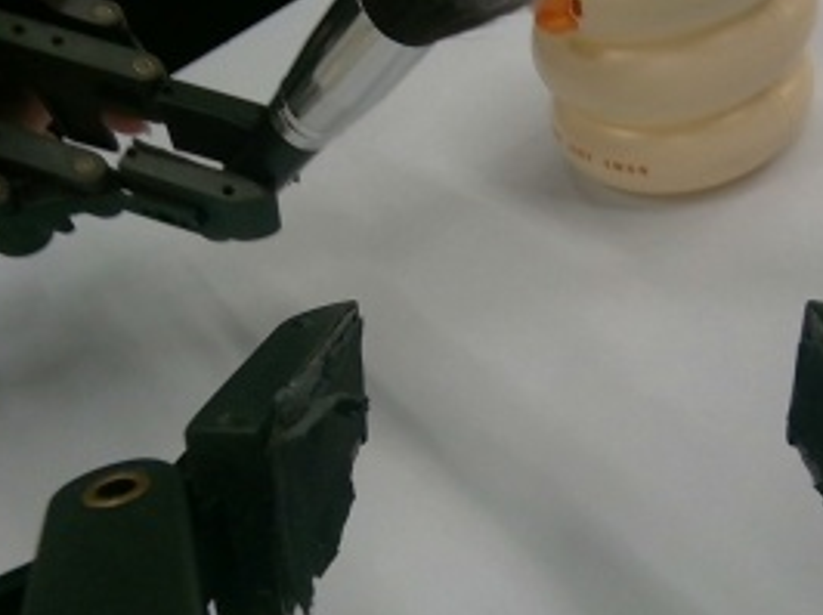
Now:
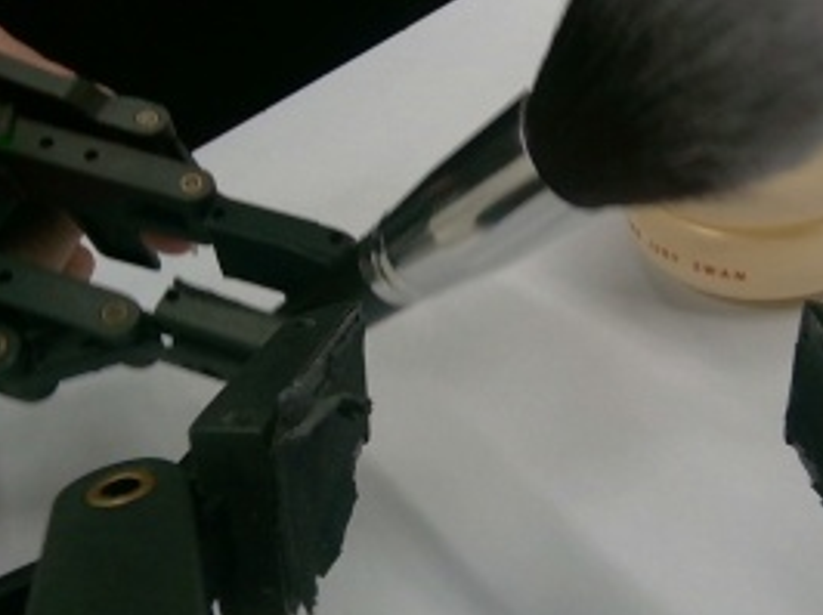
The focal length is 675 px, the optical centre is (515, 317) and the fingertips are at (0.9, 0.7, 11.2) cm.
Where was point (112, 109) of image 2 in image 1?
[72, 3]
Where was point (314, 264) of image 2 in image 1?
[240, 129]
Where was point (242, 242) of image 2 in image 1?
[186, 113]
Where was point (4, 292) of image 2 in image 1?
out of view
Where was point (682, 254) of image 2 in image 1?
[594, 154]
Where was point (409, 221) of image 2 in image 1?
[300, 75]
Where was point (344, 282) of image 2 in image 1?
[264, 139]
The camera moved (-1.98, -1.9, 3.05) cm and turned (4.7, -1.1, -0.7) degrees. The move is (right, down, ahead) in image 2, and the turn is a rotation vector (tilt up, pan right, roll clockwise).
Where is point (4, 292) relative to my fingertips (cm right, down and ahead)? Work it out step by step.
Match in image 1: out of view, so can't triangulate
Depth ≈ 13.4 cm
Right of the camera ≈ -10.3 cm
Down from the camera ≈ -0.5 cm
From the fingertips = (right, down, depth) - fingertips = (-10.3, -0.5, 13.4) - (0.9, 0.7, 11.2) = (-11.2, -1.2, 2.2) cm
Between the fingers? no
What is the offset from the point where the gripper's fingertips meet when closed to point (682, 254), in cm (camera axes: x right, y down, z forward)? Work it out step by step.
Match in image 1: (594, 154)
Lens distortion: small
Corrected for the turn = (594, 154) rotated by (-4.7, 1.1, 0.7) degrees = (607, 212)
Disparity in x = 607 - 682 = -75 px
Pixels from centre = 607 - 515 = 92 px
Depth = (focal length · move right - pixels from centre · move ahead) / disparity = (675 · (-1.98) - 92 · 3.05) / (-75) = (-1336.5 - 280.6) / (-75) = -1617.1 / (-75) = 21.6 cm
Right of the camera = (x - centre x) · depth / focal length = (682 - 515) · 21.6 / 675 = 5.3 cm
Down from the camera = (y - centre y) · depth / focal length = (254 - 317) · 21.6 / 675 = -2.0 cm
From the fingertips = (right, down, depth) - fingertips = (5.3, -2.0, 21.6) - (0.9, 0.7, 11.2) = (4.4, -2.7, 10.4) cm
Between the fingers? no
